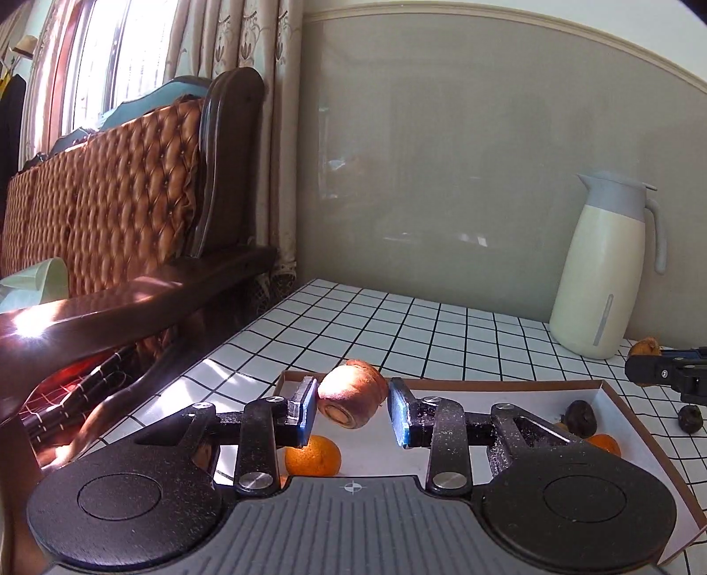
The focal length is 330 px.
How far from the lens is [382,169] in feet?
1.80

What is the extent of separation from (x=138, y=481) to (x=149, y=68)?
129.8cm

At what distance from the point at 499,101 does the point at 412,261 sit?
333 mm

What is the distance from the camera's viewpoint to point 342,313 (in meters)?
0.49

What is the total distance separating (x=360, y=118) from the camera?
0.53 m

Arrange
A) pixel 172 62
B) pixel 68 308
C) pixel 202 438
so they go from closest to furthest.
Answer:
pixel 202 438 → pixel 68 308 → pixel 172 62

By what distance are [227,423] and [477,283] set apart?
540mm

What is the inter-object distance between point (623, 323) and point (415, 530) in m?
0.51

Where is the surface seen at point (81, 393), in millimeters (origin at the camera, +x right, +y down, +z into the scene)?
(-418, 135, 365)

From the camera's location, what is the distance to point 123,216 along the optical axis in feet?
1.64

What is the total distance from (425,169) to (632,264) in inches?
14.56

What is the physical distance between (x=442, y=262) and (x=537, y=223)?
0.19m

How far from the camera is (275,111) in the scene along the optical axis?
0.52 metres

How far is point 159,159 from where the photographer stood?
18.44 inches

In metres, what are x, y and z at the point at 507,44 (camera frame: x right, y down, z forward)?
(0.264, -0.450, 0.389)

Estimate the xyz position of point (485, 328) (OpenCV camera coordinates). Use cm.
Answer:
(19.9, 3.4, 47.2)

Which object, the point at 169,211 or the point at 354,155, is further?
the point at 354,155

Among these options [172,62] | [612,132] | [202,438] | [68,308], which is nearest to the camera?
[202,438]

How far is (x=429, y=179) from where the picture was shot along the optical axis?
528 millimetres

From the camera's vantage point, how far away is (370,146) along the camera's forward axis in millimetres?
540

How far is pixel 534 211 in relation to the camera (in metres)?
0.48

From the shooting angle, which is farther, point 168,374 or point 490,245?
point 490,245

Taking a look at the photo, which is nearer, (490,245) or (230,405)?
(230,405)
